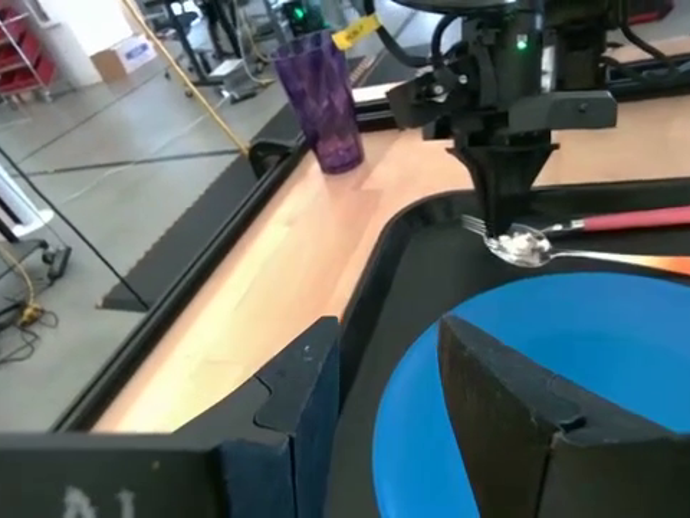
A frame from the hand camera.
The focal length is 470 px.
- For this image, determine the depth of the bowl seen at column 521, row 248. Use centimetres. Digits only.
= 38.8
- What depth would a depth sensor at the camera report for the spot at pixel column 544, row 121? Use centimetres. Digits only.
= 27.0
- Estimate how far the plate seen at column 631, row 359 lies from the bowl seen at column 521, row 248 in the physical scene. Use centimetres. Digits only.
= 12.7
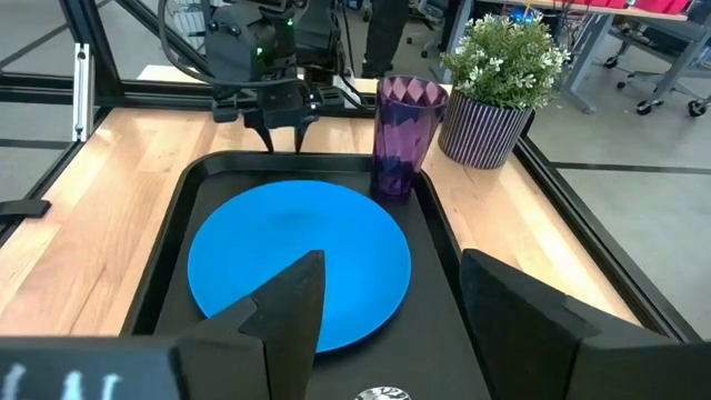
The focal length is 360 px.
- For this image, determine the depth of the cup seen at column 408, row 133. Use centimetres. Digits only.
= 43.8
- What depth would a depth sensor at the camera report for the spot at pixel column 481, row 168? Use centimetres. Digits only.
= 60.4
- Estimate how far the spot at pixel column 260, row 295 lies from the plate seen at column 291, row 228 in the physical scene. Use centimetres. Digits only.
= 37.2
